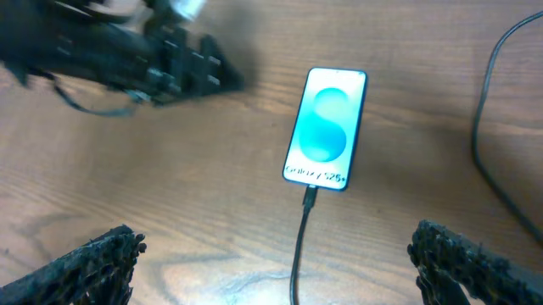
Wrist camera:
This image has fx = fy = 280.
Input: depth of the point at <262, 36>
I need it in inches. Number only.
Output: 16.5
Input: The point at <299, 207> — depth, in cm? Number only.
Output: 31.2
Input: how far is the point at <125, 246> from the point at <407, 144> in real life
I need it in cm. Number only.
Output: 30.4
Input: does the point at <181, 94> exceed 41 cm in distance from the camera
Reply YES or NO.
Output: NO
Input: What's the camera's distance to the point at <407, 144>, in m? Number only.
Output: 0.310
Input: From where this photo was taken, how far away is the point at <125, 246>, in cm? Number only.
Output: 8.7
